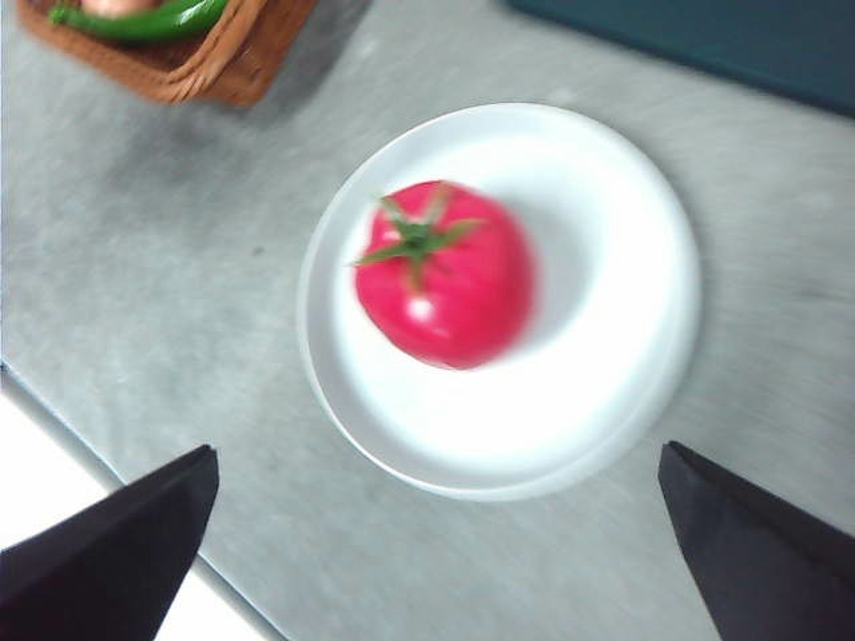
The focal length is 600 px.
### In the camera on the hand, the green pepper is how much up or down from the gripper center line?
103 mm up

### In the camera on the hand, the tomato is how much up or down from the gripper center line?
7 mm up

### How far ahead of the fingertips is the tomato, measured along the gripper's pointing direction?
Approximately 119 mm

